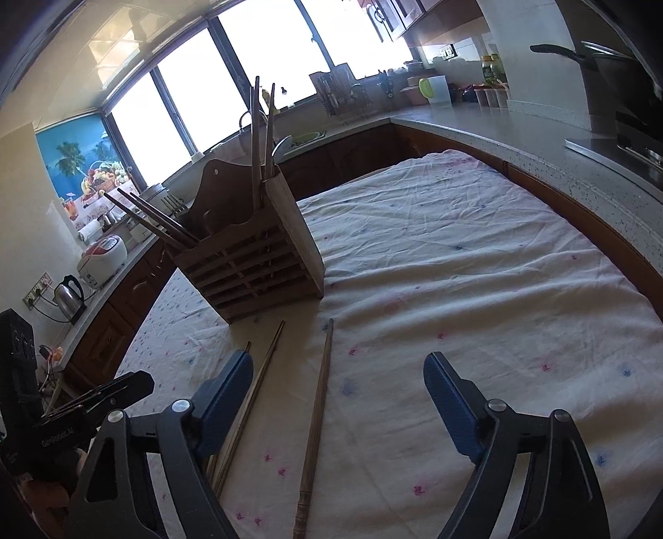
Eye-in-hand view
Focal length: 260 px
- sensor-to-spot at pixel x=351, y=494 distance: 12.1 centimeters
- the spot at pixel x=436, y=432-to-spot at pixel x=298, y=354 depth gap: 9.7 centimeters
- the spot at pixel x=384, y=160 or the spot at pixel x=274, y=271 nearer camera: The spot at pixel x=274, y=271
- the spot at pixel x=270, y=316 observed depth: 29.0 centimeters
